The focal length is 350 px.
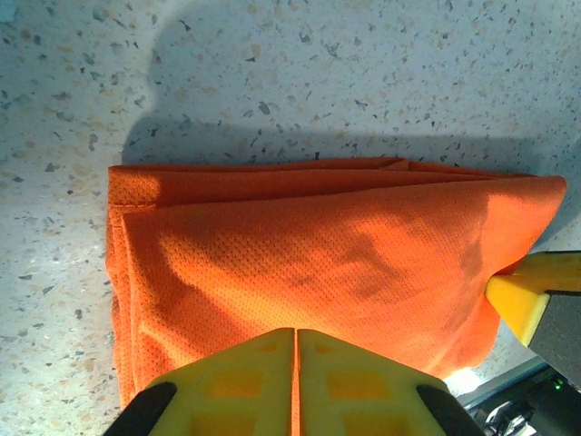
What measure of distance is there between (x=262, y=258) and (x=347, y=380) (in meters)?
0.051

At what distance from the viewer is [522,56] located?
16.4cm

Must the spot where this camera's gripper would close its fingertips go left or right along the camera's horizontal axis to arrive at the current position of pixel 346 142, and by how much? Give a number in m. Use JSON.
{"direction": "right", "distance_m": 0.021}

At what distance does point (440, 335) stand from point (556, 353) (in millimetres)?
62

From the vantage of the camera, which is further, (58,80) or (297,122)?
(297,122)

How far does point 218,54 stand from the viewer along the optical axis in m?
0.107

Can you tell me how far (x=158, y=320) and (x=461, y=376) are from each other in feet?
0.933

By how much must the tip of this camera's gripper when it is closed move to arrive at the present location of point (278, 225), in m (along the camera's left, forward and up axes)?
(0.005, 0.022, 0.032)

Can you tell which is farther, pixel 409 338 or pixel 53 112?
pixel 409 338

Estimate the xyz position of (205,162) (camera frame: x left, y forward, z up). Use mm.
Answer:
(29, 120, 19)

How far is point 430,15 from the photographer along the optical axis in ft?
0.438

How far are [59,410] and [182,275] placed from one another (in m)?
0.088

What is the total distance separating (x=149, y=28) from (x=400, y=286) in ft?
0.429

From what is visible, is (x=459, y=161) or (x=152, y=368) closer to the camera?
(x=152, y=368)

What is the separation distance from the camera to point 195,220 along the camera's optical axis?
0.349ft

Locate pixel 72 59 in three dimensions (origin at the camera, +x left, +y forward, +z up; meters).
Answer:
(0.058, 0.092, 0.042)

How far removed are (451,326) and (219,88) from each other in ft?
0.563

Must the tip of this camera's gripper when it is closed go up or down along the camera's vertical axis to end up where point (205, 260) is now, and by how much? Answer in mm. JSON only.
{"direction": "up", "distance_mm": 21}

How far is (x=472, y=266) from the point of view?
7.05 inches

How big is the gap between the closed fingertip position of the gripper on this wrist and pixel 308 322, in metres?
0.039

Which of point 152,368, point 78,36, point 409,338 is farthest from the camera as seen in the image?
point 409,338

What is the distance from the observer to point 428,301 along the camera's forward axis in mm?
167

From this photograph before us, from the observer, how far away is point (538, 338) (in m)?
0.192

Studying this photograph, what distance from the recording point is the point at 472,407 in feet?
1.135

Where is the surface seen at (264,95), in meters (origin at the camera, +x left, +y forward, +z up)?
(0.009, 0.119, 0.041)

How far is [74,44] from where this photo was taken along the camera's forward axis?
0.299 feet

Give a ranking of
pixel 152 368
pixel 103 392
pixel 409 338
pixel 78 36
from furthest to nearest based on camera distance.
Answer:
1. pixel 409 338
2. pixel 103 392
3. pixel 152 368
4. pixel 78 36
